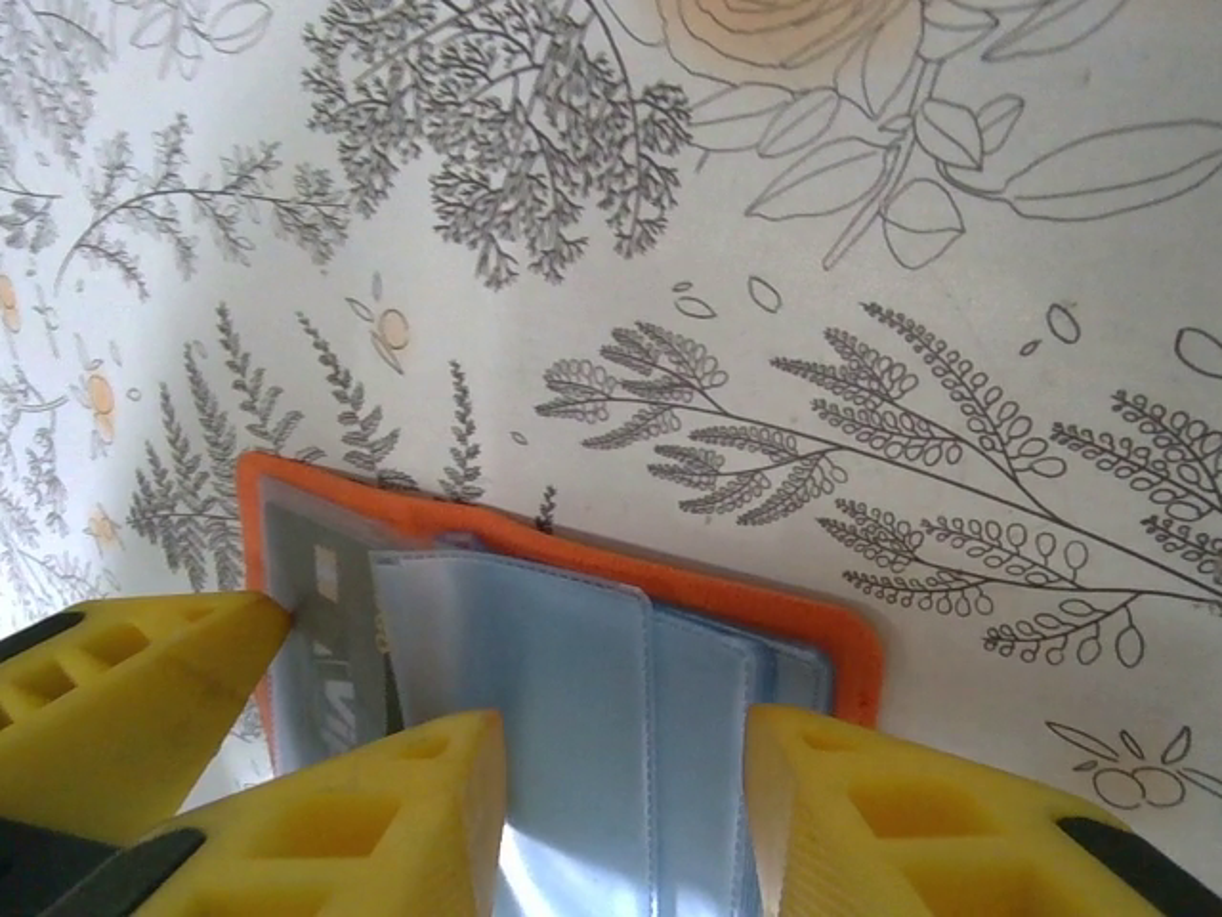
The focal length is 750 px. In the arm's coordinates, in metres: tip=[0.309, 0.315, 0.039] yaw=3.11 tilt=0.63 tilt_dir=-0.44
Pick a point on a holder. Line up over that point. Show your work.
Holder: pixel (631, 553)
Spot straight below the gripper: (702, 674)
Gap right in the image ≈ -0.015 m
Gap up in the image ≈ 0.016 m
Image right, in the arm's axes = (cos(yaw), sin(yaw)) = (cos(3.11), sin(3.11)) = (-1.000, 0.032)
Image up, in the arm's axes = (-sin(yaw), cos(yaw)) = (-0.032, -1.000)
Move = gap right * image right + gap up * image up = -0.015 * (-1.000, 0.032) + 0.016 * (-0.032, -1.000) = (0.014, -0.016) m
New position = tip + move = (0.309, 0.315) + (0.014, -0.016) = (0.323, 0.299) m
Length of the move = sqrt(0.014^2 + (-0.016)^2) = 0.021 m
Lined up before moving (within 0.02 m)? 0.021 >= 0.02, so no
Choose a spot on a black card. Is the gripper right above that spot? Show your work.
Black card: pixel (325, 633)
Spot straight below the gripper: (702, 674)
Gap right in the image ≈ -0.090 m
Gap up in the image ≈ -0.014 m (measured in the arm's xy plane; from this camera angle, the point appears above the landing spot)
Image right, in the arm's axes = (cos(yaw), sin(yaw)) = (cos(3.11), sin(3.11)) = (-1.000, 0.032)
Image up, in the arm's axes = (-sin(yaw), cos(yaw)) = (-0.032, -1.000)
Move = gap right * image right + gap up * image up = -0.090 * (-1.000, 0.032) + (-0.014) * (-0.032, -1.000) = (0.090, 0.011) m
New position = tip + move = (0.309, 0.315) + (0.090, 0.011) = (0.399, 0.326) m
Length of the move = sqrt(0.090^2 + 0.011^2) = 0.091 m
Lined up (within 0.02 m)? 0.091 >= 0.02, so no
